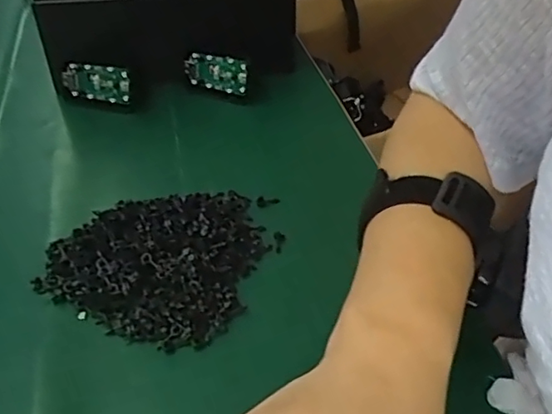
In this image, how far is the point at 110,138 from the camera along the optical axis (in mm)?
507

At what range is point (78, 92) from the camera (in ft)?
1.731

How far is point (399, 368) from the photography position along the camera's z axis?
0.234 metres

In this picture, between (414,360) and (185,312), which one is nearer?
(414,360)

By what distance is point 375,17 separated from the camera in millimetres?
1017

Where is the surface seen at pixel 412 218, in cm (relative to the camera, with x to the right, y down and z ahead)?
(7.0, 0.6, 29.4)

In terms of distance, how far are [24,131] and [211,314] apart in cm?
29.4

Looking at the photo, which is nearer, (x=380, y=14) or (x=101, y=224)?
(x=101, y=224)

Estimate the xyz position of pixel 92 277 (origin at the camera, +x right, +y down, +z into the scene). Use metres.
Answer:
(-0.110, 0.042, 0.365)

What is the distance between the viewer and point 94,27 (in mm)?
546

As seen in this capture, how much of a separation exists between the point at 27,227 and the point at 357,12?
2.149 ft

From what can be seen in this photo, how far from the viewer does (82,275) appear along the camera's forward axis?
1.206 feet

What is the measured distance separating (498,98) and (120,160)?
0.337 meters

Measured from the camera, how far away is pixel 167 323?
0.343 m

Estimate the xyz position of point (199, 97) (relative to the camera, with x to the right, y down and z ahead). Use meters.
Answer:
(-0.069, -0.100, 0.533)

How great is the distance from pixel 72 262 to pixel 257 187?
227 millimetres

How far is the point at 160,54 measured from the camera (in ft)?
1.983

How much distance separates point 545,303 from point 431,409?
0.212 ft

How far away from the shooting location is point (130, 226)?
1.309ft

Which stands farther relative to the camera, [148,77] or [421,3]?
[421,3]

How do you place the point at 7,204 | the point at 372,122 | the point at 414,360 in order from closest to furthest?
the point at 414,360 → the point at 7,204 → the point at 372,122

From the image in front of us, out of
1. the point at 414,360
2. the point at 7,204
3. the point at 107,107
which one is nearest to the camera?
the point at 414,360

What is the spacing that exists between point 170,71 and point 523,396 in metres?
0.477
